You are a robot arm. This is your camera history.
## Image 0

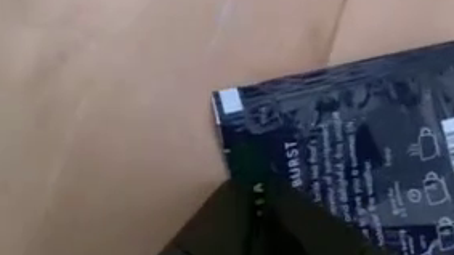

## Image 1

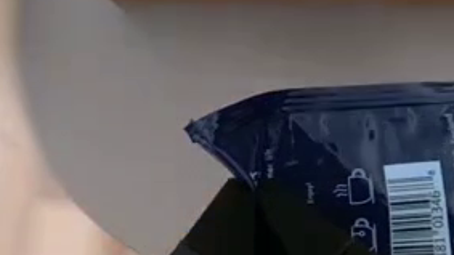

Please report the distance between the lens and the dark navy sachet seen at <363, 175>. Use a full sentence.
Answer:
Measured from the camera, the dark navy sachet seen at <363, 175> is 11.3 centimeters away.
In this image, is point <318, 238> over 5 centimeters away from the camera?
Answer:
Yep
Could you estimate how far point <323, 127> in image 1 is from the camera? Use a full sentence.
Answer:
The z-distance from the camera to point <323, 127> in image 1 is 11.3 centimeters.
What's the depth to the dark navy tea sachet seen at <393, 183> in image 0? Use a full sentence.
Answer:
Looking through the camera, the dark navy tea sachet seen at <393, 183> in image 0 is about 9.6 centimeters away.
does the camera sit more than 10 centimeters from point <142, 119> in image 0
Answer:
Nope
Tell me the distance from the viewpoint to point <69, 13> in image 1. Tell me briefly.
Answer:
Point <69, 13> in image 1 sits 31.0 centimeters from the camera.
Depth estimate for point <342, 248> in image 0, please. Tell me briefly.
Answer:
The depth at point <342, 248> in image 0 is 7.4 centimeters.
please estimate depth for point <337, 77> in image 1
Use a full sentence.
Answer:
The z-distance from the camera to point <337, 77> in image 1 is 23.9 centimeters.
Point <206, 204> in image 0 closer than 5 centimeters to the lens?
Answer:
Nope
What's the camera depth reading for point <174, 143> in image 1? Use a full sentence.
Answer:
Seen from the camera, point <174, 143> in image 1 lies at a depth of 26.1 centimeters.
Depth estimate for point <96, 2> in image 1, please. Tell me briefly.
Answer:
The depth at point <96, 2> in image 1 is 30.4 centimeters.
